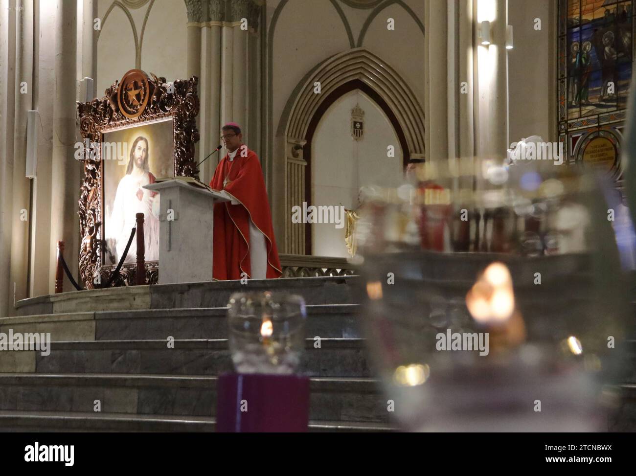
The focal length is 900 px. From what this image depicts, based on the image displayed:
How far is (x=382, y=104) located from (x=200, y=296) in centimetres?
1063

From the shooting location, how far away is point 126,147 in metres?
12.4

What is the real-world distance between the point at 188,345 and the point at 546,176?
4.80 metres

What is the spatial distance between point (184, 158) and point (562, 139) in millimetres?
5615

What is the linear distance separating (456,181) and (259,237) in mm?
7780

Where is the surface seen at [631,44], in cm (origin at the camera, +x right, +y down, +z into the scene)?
(441, -272, 1263)

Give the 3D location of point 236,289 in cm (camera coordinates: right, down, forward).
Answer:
(-58, 36, 637)

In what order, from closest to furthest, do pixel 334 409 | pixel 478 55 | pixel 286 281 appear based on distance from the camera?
pixel 334 409
pixel 286 281
pixel 478 55

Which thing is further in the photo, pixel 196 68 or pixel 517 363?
pixel 196 68

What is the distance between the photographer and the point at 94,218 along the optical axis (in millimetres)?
12656

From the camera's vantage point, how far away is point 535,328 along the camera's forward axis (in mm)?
470

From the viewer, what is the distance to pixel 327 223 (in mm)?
15695

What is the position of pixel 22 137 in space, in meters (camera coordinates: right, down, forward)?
(-3.32, -1.13, 10.09)

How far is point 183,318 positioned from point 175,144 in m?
6.55

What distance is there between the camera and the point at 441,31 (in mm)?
9258

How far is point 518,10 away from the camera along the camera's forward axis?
45.6 ft

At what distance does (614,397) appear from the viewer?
49cm

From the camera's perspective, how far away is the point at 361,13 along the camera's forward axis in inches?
632

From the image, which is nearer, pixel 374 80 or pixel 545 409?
pixel 545 409

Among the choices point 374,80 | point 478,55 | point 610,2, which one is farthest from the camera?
point 374,80

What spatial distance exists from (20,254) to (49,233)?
396 millimetres

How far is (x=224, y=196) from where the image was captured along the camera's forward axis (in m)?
7.70

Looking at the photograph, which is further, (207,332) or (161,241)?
(161,241)
